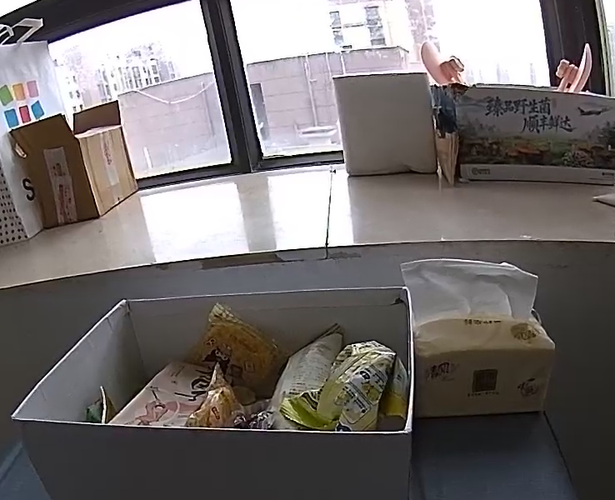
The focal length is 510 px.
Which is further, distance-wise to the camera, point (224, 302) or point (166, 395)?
point (224, 302)

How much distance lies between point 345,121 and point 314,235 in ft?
1.152

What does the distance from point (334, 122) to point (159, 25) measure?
43.1cm

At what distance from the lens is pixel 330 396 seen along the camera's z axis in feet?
1.091

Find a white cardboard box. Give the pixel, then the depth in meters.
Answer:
(227, 477), 0.298 meters

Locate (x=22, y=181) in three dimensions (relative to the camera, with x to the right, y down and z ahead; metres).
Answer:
(-0.521, -0.157, 0.863)

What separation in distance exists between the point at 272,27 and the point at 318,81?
15.2cm

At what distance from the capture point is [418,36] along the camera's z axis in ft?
3.324

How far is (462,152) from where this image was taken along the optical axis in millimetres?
802

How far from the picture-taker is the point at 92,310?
1.963ft

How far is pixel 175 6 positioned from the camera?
1.010 metres

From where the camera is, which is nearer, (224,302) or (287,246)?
(224,302)

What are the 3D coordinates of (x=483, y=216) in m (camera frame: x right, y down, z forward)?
(0.224, -0.052, 0.630)

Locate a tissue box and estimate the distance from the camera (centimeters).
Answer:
(481, 364), 43.5 centimeters

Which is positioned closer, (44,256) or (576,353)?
(576,353)

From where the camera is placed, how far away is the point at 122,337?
0.491m

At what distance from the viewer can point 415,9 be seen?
0.993 metres

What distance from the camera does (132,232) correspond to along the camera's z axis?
2.454ft

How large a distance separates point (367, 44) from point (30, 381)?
900 mm
